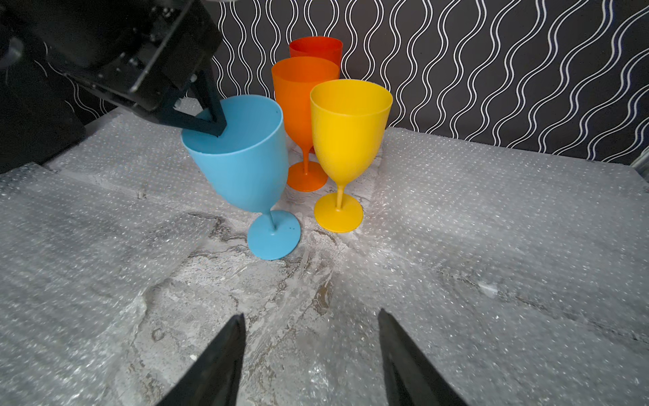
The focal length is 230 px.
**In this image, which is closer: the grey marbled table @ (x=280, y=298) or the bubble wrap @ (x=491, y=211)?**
Should be the grey marbled table.

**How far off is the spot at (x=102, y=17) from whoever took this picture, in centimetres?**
The camera is 13.5cm from the spot at (x=102, y=17).

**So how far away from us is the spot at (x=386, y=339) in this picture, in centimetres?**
It's 8.4cm away.

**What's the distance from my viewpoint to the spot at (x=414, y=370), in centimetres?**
Around 6.4cm.

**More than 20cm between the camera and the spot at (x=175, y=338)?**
Yep.

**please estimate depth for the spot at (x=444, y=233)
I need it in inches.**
About 12.9in from the camera.

